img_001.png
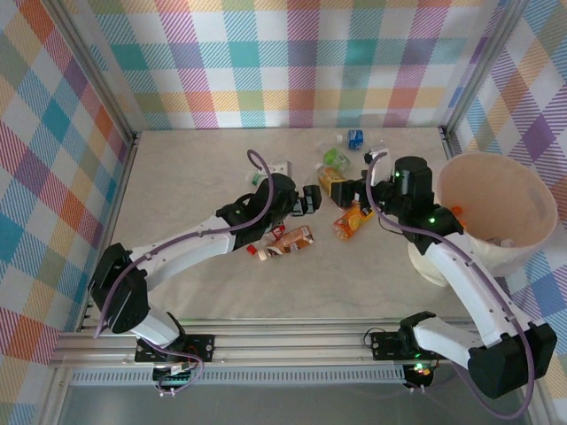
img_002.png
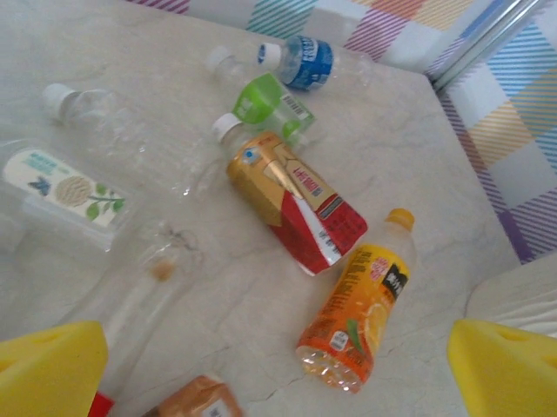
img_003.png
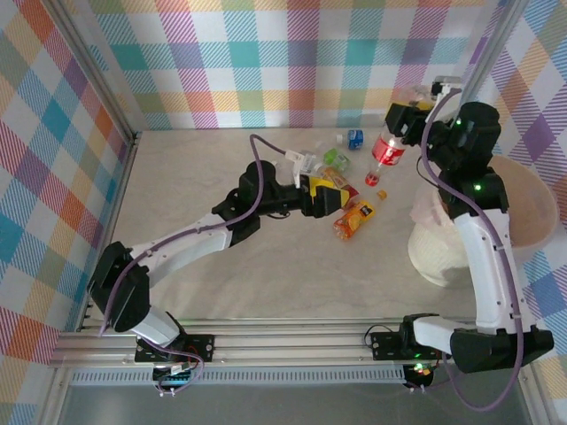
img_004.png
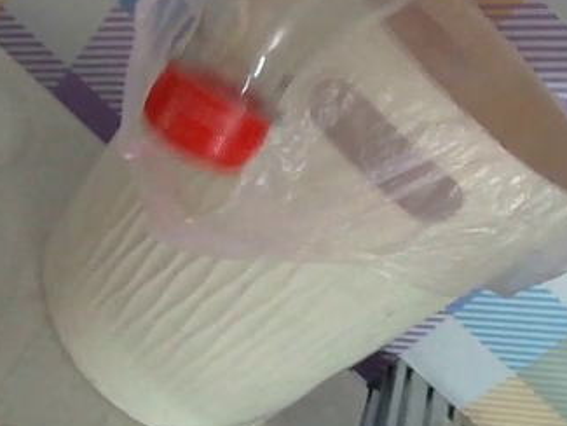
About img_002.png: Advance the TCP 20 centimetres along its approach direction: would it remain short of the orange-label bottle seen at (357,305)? No.
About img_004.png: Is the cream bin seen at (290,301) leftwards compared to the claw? Yes.
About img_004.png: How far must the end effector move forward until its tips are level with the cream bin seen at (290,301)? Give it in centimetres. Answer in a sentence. The gripper's remaining advance to be level with the cream bin seen at (290,301) is 22 centimetres.
